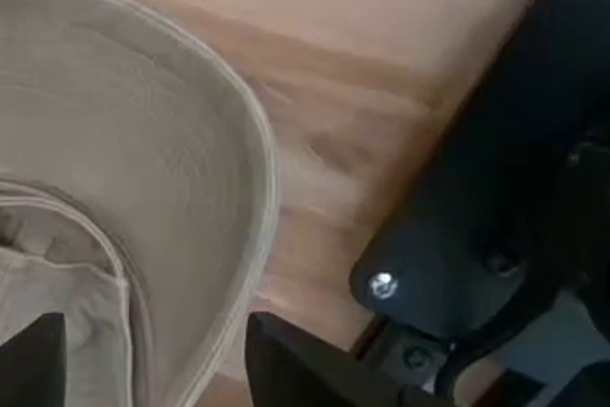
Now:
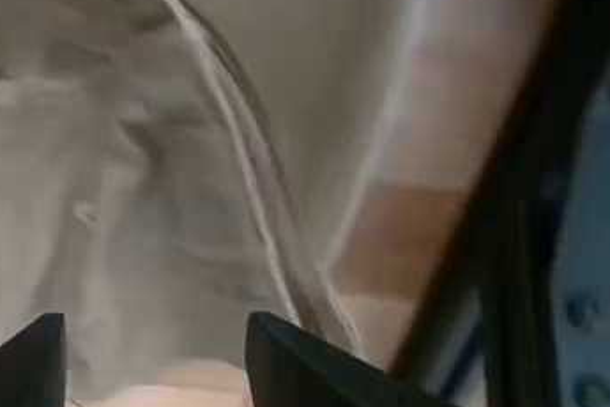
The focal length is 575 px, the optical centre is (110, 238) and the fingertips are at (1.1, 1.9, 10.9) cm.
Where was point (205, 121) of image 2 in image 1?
[117, 332]
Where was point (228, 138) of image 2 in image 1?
[125, 348]
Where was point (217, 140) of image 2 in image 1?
[120, 345]
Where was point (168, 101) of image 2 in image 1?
[103, 312]
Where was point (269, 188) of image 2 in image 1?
[139, 382]
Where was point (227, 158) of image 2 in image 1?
[122, 357]
